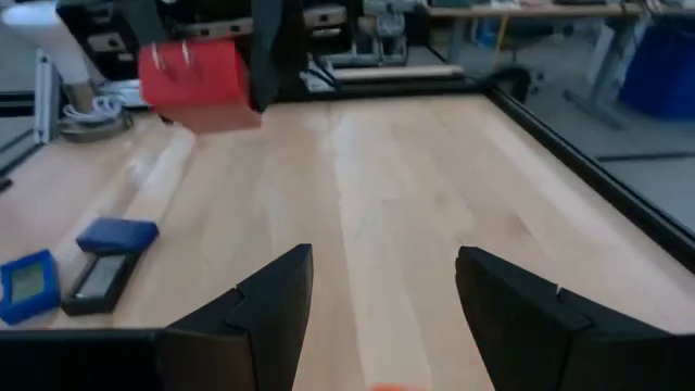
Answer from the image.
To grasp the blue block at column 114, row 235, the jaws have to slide left.
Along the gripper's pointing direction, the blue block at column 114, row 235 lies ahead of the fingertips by 19.9 cm.
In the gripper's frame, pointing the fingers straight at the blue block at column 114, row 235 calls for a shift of 23.2 cm to the left and 9.2 cm down.
